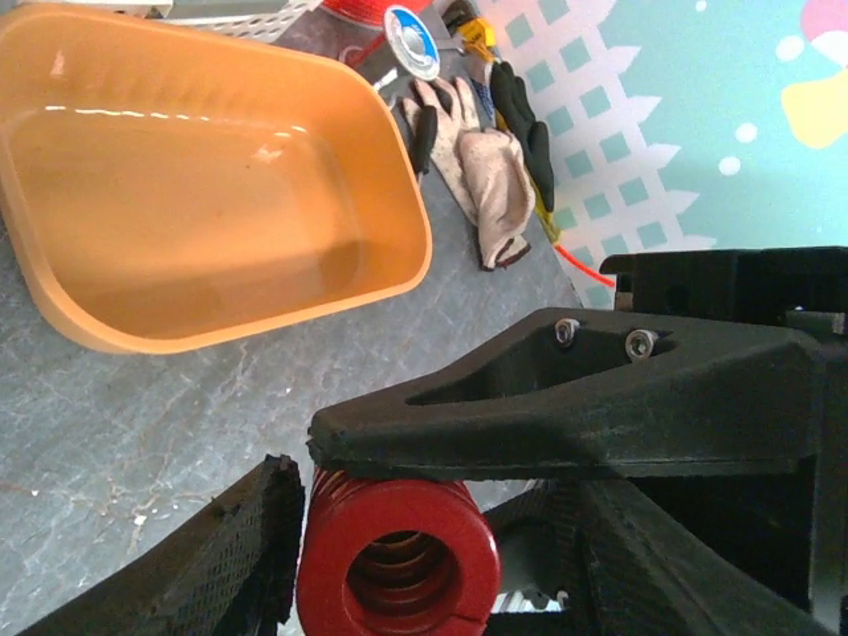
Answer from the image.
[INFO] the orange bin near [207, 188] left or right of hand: left
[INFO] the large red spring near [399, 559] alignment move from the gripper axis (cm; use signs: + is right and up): (-0.6, -0.2)
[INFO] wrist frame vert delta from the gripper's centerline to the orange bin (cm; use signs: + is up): 0.7
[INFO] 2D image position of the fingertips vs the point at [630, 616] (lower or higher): higher
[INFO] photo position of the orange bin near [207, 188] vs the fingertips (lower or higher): higher
